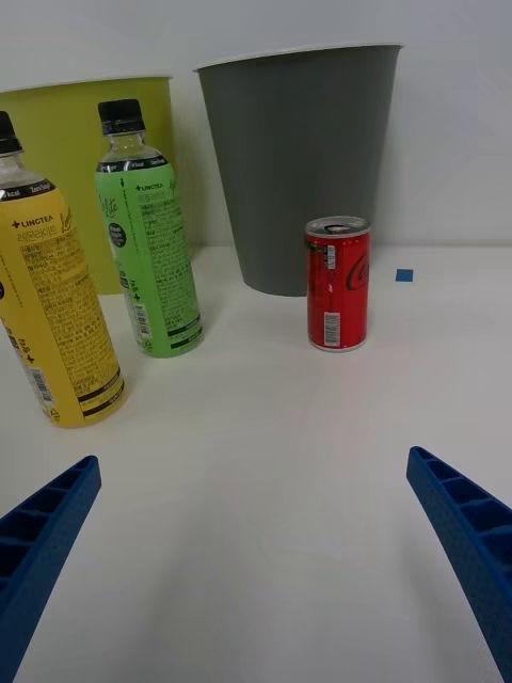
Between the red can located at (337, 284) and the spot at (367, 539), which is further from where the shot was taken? red can located at (337, 284)
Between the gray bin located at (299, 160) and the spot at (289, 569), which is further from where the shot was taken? gray bin located at (299, 160)
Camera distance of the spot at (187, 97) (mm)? 545
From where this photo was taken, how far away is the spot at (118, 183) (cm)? 30.4
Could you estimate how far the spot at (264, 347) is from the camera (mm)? 383
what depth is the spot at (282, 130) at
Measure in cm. 37.2
